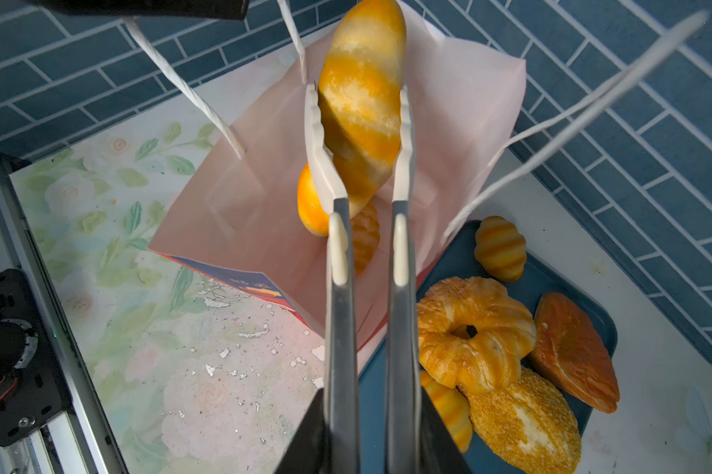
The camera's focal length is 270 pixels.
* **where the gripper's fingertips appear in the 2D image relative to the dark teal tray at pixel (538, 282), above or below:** below
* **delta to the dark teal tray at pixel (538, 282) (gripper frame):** 27.3 cm right / 14.5 cm down / 28.9 cm forward
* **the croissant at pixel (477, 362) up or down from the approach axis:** down
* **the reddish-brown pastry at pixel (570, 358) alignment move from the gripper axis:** 26.4 cm right / 18.4 cm down
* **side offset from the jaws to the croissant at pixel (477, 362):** 12.2 cm right
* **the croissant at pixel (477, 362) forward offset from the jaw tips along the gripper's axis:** 14.3 cm
